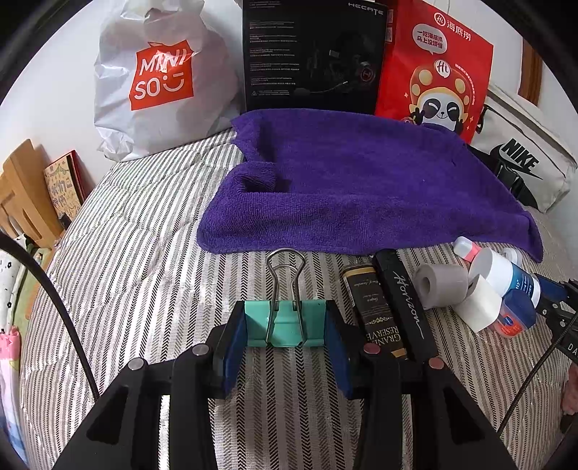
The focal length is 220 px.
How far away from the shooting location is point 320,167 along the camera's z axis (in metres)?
0.217

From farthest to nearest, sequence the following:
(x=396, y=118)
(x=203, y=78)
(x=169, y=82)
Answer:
(x=396, y=118), (x=203, y=78), (x=169, y=82)

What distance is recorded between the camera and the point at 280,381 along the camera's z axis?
0.101 metres

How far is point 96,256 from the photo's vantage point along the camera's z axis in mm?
151

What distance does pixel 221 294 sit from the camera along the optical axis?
0.133m

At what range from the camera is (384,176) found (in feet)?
0.693

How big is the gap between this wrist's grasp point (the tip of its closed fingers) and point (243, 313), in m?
0.030

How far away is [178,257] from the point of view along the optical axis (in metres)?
0.151

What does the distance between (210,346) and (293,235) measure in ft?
0.293

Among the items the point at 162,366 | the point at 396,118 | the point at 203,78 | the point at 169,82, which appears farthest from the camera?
the point at 396,118

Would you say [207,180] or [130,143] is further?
[130,143]

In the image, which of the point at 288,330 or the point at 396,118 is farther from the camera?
the point at 396,118

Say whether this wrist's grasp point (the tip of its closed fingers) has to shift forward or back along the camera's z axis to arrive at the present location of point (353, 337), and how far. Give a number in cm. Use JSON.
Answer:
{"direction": "back", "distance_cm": 4.7}

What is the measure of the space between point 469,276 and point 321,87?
311 millimetres

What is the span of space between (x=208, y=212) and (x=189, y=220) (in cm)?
3.8

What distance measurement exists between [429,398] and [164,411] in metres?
0.126

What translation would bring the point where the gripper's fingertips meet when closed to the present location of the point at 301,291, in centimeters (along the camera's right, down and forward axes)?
(1.0, -0.9, 0.5)

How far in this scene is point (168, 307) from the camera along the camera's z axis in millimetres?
125

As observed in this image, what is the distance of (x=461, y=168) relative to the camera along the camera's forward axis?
0.810 ft

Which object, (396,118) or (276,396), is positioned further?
(396,118)

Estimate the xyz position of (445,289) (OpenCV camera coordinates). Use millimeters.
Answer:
(96, 23, 106)

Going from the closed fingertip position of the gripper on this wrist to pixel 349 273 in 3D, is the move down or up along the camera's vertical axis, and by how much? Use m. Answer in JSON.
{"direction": "up", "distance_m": 0.021}

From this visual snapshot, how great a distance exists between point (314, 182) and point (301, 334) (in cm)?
14.1

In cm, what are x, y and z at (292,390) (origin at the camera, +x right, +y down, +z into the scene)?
(0.4, 7.2, 9.8)

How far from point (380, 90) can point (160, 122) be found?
32.8cm

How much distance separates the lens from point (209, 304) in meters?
0.129

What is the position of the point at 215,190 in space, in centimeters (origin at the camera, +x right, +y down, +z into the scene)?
(-6.8, -5.9, 20.2)
